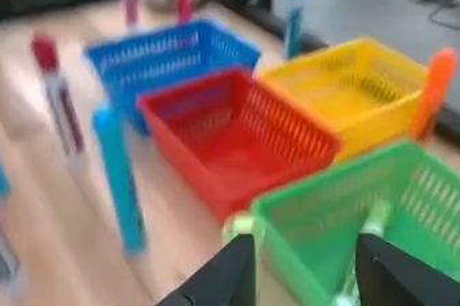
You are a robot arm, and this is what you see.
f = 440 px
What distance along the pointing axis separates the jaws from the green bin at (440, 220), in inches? approximately 8.2 in
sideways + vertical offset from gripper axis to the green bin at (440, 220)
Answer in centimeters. right: 12.5 cm, down: 9.7 cm
